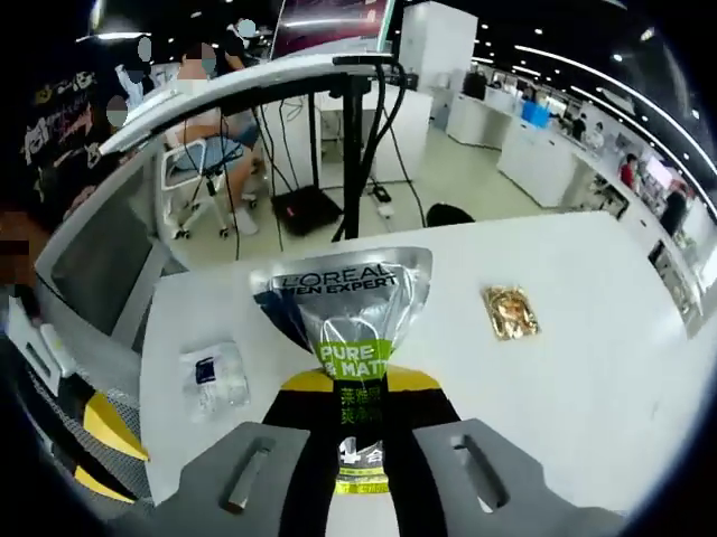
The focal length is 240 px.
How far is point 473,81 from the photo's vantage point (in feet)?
7.269

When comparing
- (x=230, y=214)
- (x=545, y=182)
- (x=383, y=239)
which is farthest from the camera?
(x=545, y=182)

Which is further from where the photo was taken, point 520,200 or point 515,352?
point 520,200

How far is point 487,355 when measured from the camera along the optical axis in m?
0.177

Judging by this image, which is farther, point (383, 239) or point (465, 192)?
point (465, 192)

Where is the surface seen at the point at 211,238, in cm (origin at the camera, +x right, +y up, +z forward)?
(-100.6, 17.2, 136.9)

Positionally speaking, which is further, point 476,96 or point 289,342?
point 476,96

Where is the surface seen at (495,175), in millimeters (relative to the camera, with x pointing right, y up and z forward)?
(1623, 1074, 2376)

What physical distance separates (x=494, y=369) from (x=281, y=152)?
161.2 centimetres

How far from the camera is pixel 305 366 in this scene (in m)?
0.169

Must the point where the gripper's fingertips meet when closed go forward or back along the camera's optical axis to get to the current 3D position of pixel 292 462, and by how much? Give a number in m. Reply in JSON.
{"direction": "back", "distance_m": 0.083}

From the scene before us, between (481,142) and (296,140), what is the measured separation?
282.0 centimetres

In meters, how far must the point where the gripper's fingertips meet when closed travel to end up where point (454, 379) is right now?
0.083

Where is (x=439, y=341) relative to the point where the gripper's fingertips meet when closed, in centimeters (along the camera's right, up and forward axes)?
(5.6, -1.1, 6.0)

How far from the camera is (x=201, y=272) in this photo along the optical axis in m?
0.222

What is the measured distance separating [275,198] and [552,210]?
9.047 ft

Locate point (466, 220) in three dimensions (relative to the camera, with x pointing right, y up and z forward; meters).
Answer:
(0.650, 0.266, 1.338)

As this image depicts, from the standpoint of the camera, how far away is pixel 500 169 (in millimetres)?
2372

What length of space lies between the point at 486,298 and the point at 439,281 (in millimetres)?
54

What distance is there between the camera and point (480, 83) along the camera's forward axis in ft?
7.173

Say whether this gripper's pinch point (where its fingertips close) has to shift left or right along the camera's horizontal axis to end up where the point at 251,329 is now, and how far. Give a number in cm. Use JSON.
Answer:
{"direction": "left", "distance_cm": 10.5}

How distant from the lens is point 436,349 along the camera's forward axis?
18.2 centimetres

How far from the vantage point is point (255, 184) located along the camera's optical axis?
5.745ft

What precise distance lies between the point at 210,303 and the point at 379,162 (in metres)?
1.792

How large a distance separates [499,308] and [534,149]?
2.643 m

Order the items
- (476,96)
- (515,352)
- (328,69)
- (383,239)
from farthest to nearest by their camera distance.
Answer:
1. (476,96)
2. (383,239)
3. (515,352)
4. (328,69)

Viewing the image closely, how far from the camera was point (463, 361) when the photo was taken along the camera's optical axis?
17.4 cm
